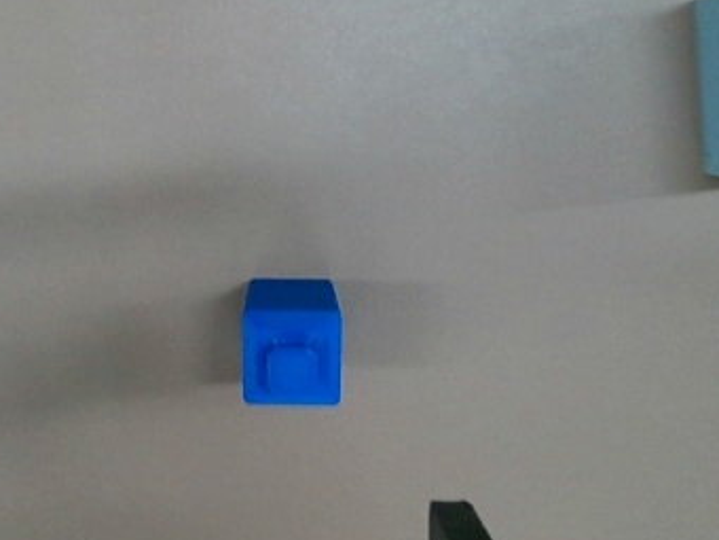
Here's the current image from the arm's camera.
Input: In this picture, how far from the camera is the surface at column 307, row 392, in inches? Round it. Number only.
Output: 15
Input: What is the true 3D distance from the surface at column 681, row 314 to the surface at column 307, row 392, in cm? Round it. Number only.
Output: 21
